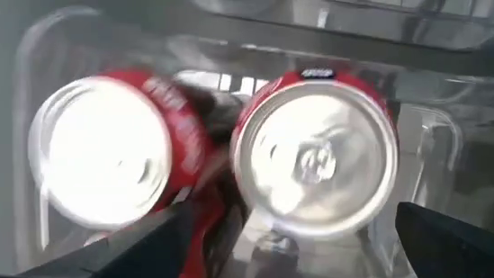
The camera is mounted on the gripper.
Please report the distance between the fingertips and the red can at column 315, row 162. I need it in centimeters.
About 2.8 cm
